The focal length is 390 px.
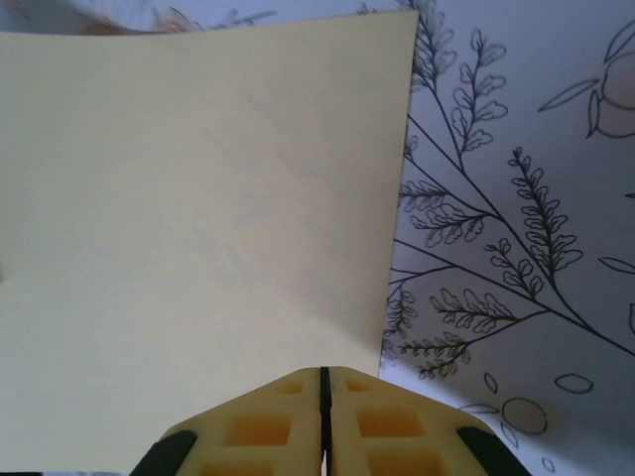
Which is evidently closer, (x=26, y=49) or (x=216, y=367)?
(x=216, y=367)

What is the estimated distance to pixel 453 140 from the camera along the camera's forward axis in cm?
8.1

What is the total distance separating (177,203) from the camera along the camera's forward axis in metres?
0.138

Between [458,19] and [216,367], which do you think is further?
[216,367]

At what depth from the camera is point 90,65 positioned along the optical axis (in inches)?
5.84

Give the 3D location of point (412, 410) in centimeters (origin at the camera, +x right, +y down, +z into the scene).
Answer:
(1.7, 3.1, 6.9)

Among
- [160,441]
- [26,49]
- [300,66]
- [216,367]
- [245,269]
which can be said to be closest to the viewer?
[160,441]

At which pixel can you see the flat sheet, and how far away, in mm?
(199, 198), 130 mm

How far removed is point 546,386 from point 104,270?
178mm

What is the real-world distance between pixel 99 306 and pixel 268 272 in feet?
0.384

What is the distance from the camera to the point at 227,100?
113 millimetres

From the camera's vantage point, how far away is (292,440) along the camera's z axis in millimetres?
60

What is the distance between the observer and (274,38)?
0.100 meters

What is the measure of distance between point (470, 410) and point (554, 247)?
4.4cm

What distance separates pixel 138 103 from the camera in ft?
0.450

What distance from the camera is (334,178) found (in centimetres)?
9.9

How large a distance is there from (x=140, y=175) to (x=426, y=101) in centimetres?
11.1

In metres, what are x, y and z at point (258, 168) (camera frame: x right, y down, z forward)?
(-0.018, -0.020, 0.113)
